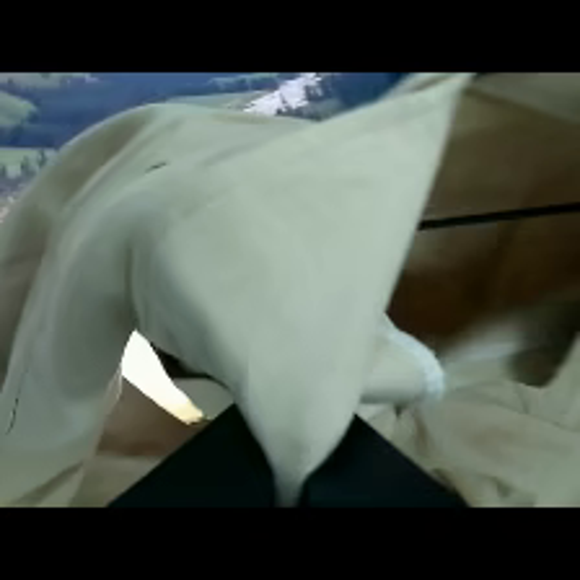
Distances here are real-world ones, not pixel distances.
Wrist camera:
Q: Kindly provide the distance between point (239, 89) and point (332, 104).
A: 93mm
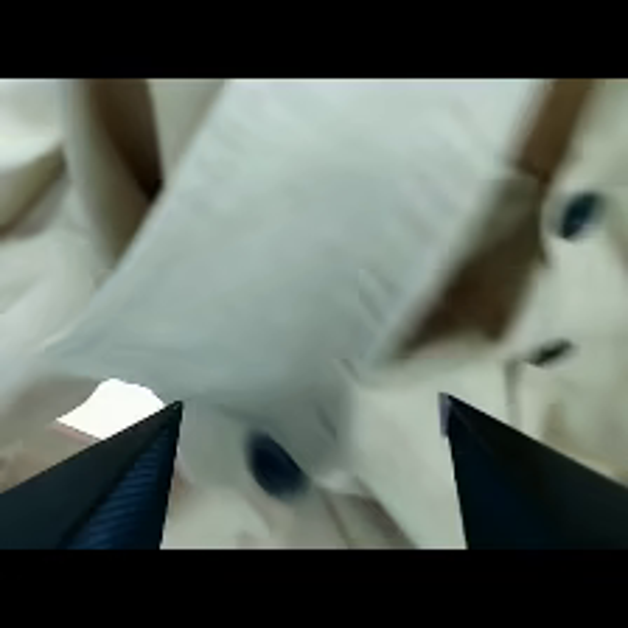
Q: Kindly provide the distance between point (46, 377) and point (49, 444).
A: 30mm
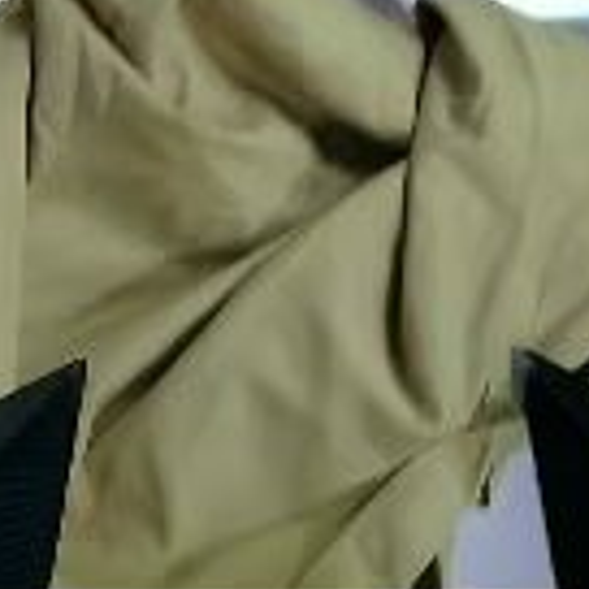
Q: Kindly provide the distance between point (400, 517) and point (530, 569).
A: 119mm
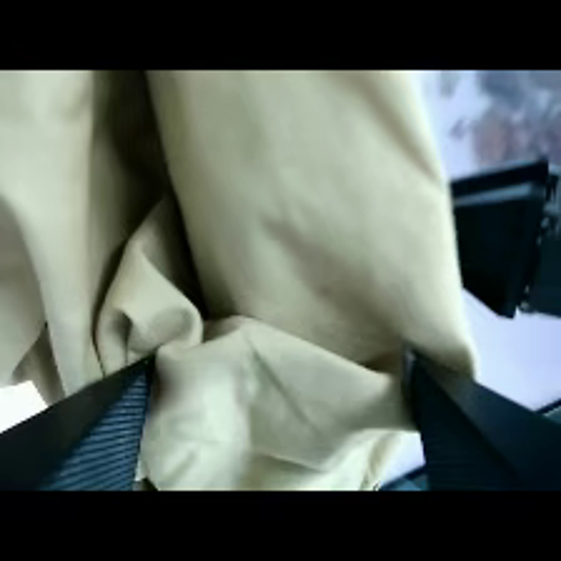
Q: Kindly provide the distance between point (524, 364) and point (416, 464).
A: 111mm
